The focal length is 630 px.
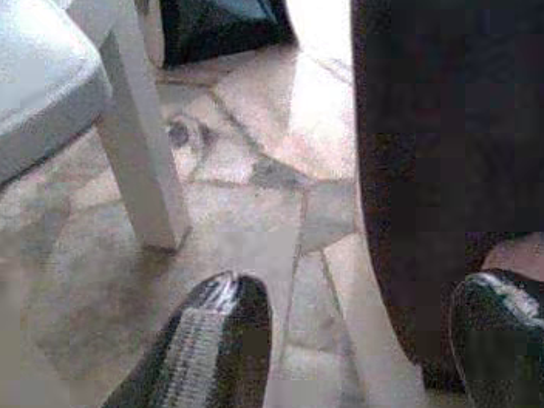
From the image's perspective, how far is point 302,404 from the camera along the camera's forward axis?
0.64 meters

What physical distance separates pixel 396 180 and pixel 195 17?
69.0 centimetres

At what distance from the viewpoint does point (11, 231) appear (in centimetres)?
82.3

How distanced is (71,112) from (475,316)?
28.3 centimetres

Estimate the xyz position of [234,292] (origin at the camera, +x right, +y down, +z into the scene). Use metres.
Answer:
(-0.005, 0.012, 0.086)

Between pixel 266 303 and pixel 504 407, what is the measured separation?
4.0cm

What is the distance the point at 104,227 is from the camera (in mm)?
816

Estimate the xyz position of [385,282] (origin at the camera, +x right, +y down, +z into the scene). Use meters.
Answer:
(0.087, 0.060, 0.469)

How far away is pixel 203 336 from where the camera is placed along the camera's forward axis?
0.07 meters

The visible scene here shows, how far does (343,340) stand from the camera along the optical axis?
695mm

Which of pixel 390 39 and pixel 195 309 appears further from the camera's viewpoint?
pixel 390 39

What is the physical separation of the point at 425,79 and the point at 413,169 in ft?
0.20

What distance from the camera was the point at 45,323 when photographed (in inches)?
28.52

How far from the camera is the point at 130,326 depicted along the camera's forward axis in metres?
0.71

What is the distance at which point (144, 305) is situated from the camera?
0.73 m

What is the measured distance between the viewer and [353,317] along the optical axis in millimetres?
712

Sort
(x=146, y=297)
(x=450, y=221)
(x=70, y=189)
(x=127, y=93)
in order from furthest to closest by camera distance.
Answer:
(x=70, y=189)
(x=146, y=297)
(x=127, y=93)
(x=450, y=221)

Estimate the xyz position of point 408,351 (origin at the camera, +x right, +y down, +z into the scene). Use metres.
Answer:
(0.125, 0.135, 0.556)

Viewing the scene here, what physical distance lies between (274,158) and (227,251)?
163mm

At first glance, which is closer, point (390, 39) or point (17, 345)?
point (390, 39)

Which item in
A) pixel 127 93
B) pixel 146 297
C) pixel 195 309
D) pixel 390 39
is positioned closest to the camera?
pixel 195 309
